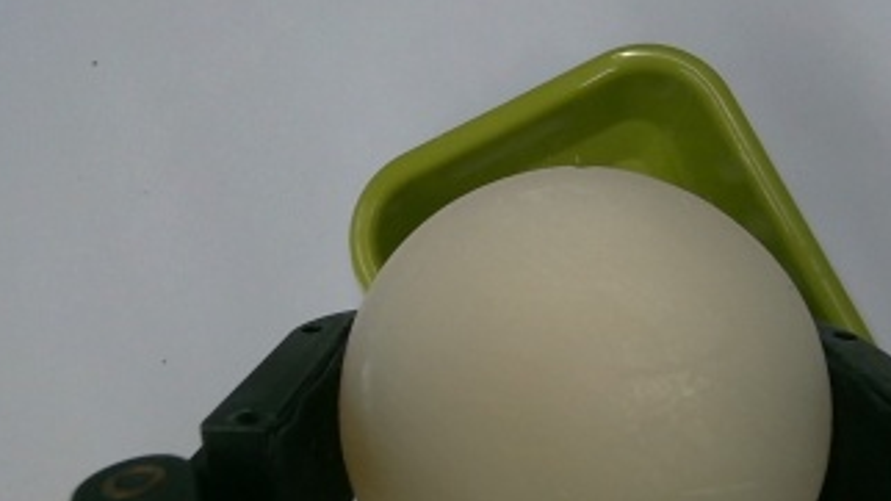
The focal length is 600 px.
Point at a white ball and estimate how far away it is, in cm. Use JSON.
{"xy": [588, 399], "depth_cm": 6.9}
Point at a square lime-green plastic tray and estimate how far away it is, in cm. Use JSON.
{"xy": [637, 112], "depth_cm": 14.4}
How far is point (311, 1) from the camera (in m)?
0.182
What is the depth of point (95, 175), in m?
0.182
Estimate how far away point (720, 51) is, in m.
0.168
